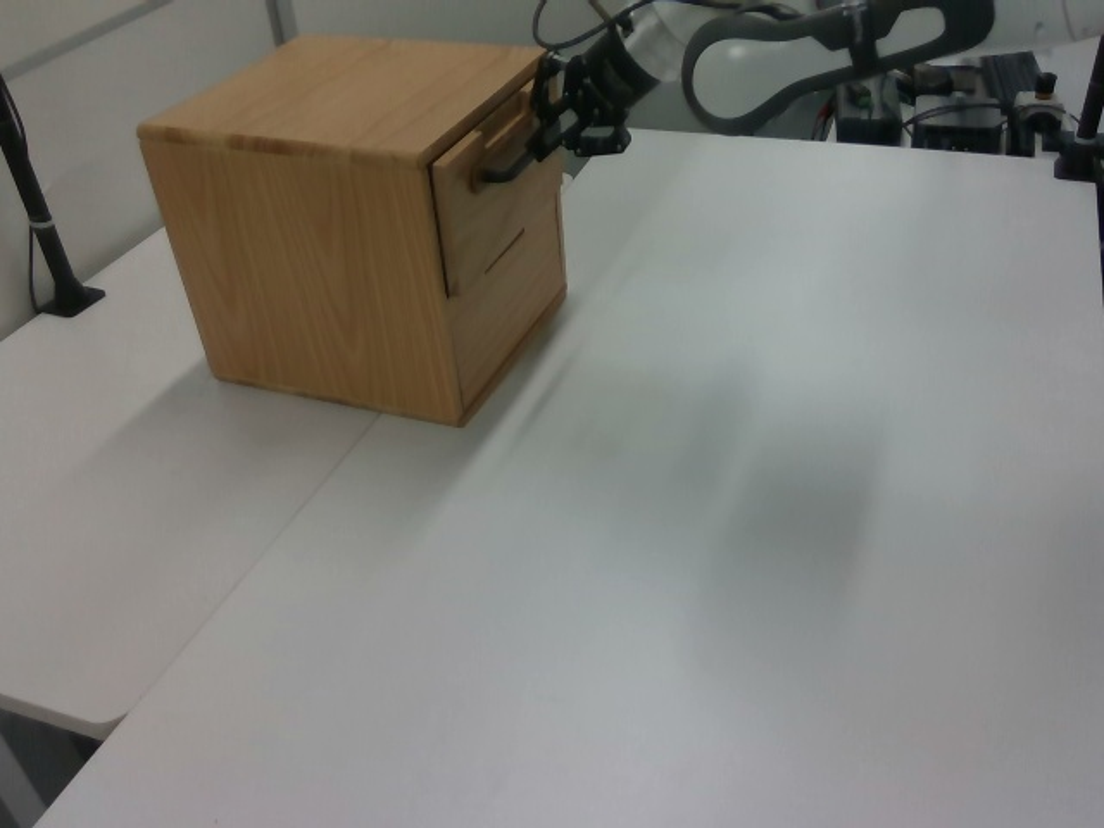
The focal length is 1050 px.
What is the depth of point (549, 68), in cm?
110.6
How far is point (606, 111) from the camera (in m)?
1.115
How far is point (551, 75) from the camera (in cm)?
111.1
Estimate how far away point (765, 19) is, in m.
0.928
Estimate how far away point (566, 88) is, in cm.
111.5
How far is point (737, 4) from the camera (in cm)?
97.3
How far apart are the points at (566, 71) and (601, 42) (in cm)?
5.3
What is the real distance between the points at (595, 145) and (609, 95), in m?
0.078
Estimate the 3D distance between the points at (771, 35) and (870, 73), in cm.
8.8
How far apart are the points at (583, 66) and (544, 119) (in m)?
0.086
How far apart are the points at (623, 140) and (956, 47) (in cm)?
38.1
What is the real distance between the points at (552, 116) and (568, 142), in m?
0.033
